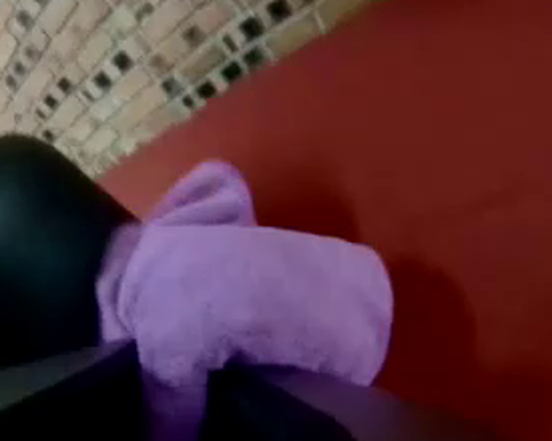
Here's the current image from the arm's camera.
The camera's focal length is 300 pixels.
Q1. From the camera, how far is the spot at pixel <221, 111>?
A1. ~40.0 centimeters

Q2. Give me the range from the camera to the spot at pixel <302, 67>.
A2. ~35.2 centimeters

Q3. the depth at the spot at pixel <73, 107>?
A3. ~63.8 centimeters

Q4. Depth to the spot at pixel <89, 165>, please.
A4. ~79.4 centimeters

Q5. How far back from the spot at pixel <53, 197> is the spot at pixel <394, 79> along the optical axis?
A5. ~15.0 centimeters

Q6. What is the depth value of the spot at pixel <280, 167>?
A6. ~26.6 centimeters

